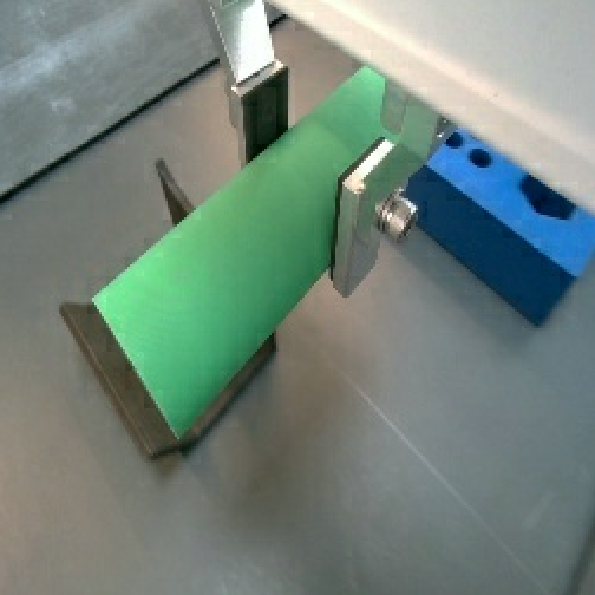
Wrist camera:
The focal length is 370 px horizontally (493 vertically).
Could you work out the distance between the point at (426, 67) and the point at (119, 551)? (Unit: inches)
10.1 inches
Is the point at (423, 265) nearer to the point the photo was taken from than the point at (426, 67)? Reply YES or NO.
NO
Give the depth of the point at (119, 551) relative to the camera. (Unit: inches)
8.9 inches
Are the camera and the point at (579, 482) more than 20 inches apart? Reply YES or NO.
NO
